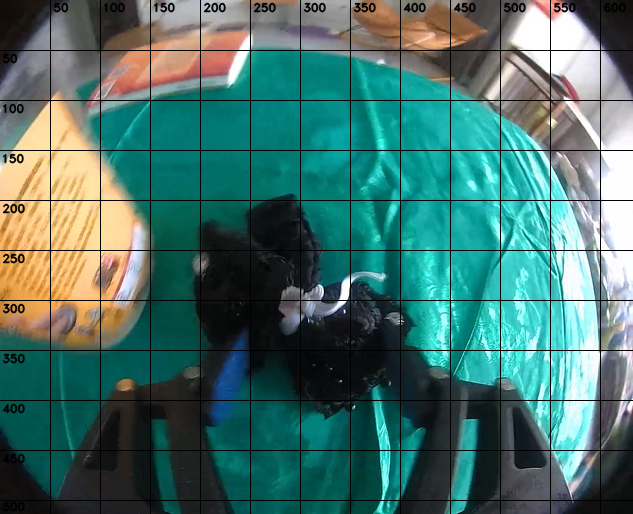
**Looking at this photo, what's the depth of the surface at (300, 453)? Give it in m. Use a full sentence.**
From where the picture was taken, the surface at (300, 453) is about 0.106 m away.

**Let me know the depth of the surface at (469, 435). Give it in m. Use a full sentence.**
From the lens, the surface at (469, 435) is about 0.116 m away.

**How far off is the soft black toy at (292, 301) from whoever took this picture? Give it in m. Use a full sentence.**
From the viewpoint of this photo, the soft black toy at (292, 301) is 0.102 m away.

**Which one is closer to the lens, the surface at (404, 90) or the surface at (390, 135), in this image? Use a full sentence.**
Of the surface at (404, 90) and the surface at (390, 135), nearest the camera position is the surface at (390, 135).

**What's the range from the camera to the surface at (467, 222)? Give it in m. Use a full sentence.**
The surface at (467, 222) is at a depth of 0.177 m.

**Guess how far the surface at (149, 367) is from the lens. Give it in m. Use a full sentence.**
The surface at (149, 367) sits 0.109 m from the camera.

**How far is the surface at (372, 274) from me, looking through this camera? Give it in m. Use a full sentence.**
From the lens, the surface at (372, 274) is about 0.142 m away.

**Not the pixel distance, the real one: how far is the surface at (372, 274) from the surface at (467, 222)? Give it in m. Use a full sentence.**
Measured in 3D, the distance from the surface at (372, 274) to the surface at (467, 222) is 0.110 m.

